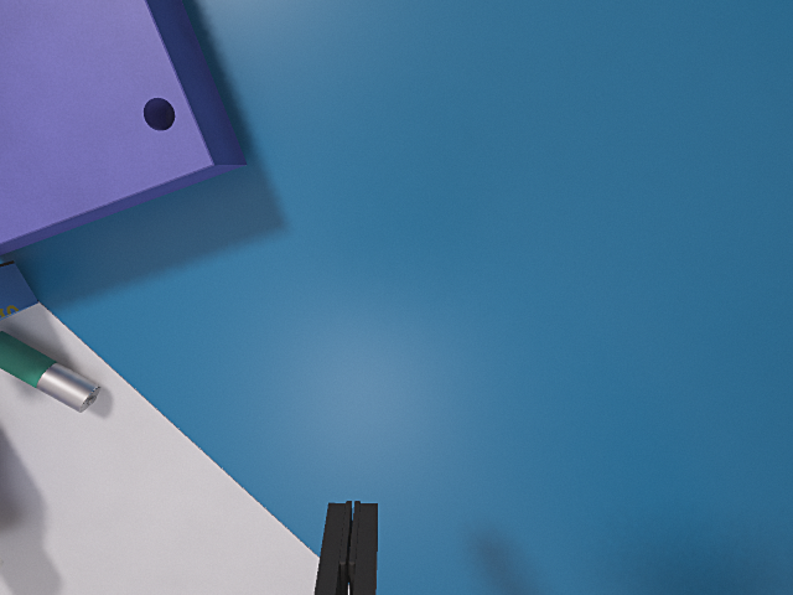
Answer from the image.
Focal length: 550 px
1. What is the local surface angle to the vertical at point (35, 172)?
Approx. 90°.
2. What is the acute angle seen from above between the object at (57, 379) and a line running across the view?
Approx. 33°.
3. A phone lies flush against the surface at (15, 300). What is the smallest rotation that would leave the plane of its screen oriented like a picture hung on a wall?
Approx. 0°.
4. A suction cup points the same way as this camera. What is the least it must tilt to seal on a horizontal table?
Approx. 14°.
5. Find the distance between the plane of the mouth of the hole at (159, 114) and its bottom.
Approx. 1.8 centimeters.
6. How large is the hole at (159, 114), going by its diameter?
Approx. 1.1 centimeters.
